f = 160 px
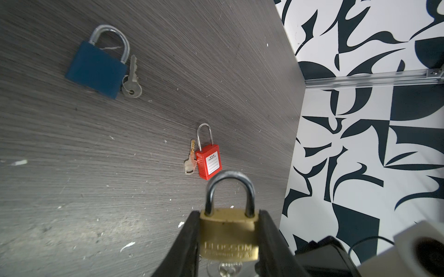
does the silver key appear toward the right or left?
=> left
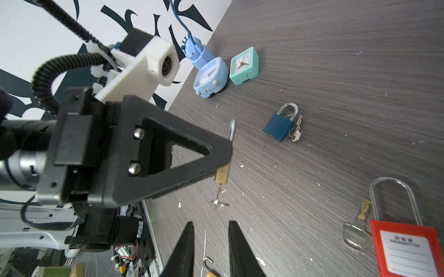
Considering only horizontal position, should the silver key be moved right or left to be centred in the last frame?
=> left
